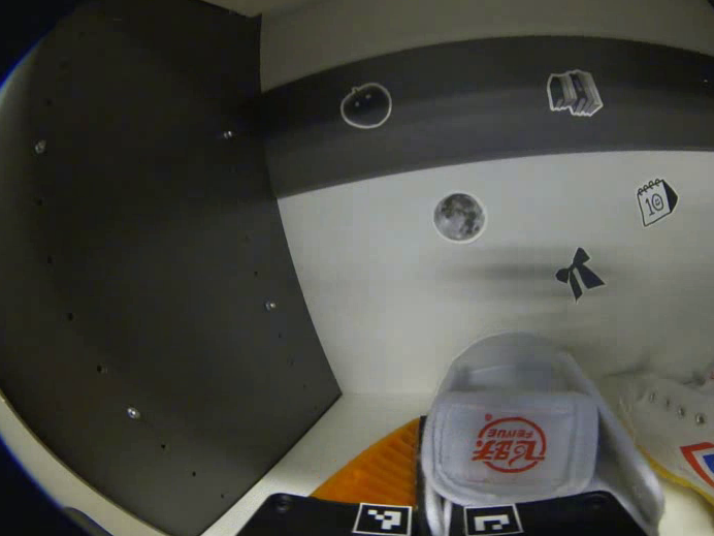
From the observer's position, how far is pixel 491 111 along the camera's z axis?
0.21 m

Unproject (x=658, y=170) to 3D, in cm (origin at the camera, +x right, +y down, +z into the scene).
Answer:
(23.5, -9.6, 17.1)

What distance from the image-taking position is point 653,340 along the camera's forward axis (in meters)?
0.22

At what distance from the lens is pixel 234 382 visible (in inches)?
8.79

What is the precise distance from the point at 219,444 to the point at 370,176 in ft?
0.84

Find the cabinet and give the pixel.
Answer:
(132, 241)

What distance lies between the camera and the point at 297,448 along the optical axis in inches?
10.04

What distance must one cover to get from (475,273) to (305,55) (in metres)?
0.27

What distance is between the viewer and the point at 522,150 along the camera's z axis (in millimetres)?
212

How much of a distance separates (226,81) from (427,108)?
0.583ft

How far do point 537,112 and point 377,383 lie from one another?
0.33 m

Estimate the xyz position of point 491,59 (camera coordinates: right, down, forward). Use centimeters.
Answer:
(8.9, -18.7, 19.3)

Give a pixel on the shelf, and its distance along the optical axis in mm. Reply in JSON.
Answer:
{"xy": [328, 442], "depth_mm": 262}

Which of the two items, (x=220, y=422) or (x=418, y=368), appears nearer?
(x=220, y=422)

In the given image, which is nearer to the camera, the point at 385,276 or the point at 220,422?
the point at 220,422

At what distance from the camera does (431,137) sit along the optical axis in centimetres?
23.2

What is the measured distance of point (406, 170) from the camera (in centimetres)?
24.8

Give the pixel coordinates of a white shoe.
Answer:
[514,427]

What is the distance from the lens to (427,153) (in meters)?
0.24
